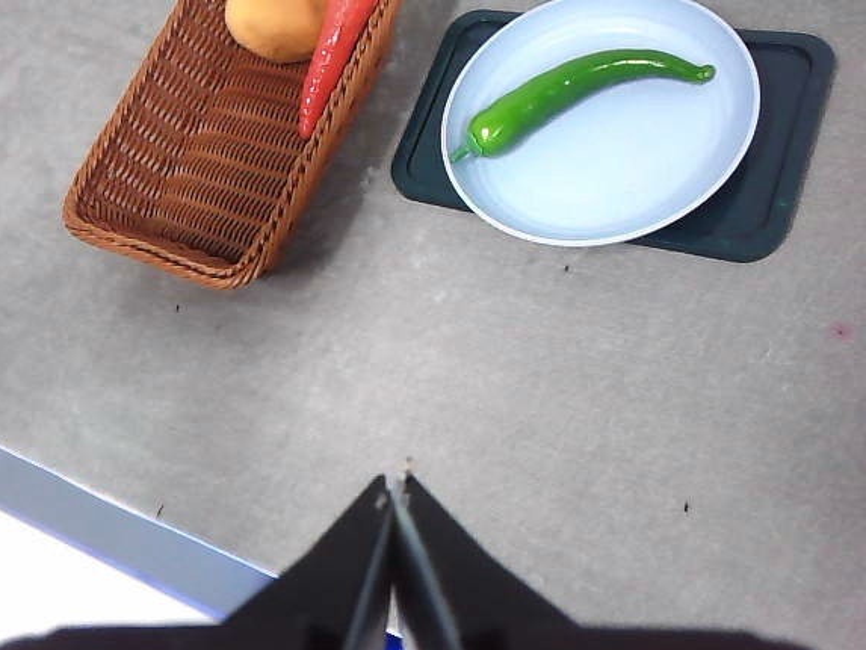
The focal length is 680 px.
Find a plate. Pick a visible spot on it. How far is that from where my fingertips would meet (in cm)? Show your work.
Where the fingertips would meet: at (399, 524), depth ≈ 12.3 cm
Plate: at (632, 157), depth ≈ 45.0 cm
Forward = object depth − fingertip depth = 45.0 − 12.3 = 32.7 cm
Right of the fingertips ≈ 15.5 cm
Down from the fingertips ≈ -16.3 cm
Distance = √(forward² + right² + down²) = √(32.7² + 15.5² + (-16.3)²) = 39.7 cm
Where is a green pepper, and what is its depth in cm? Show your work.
Position in the image: (552, 91)
Edges: (467, 130), (677, 57)
Apparent span = √((677 − 467)² + (130 − 57)²) = 222 px
True span ≈ 14.1 cm
Distance from the camera = focal length × true span / apparent span = 680 × 14.1 / 222 = 43.2 cm
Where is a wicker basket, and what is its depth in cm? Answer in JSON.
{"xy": [195, 182], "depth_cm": 56.2}
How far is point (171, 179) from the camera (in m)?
0.570
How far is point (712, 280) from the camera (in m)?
0.415
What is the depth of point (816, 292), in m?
0.394
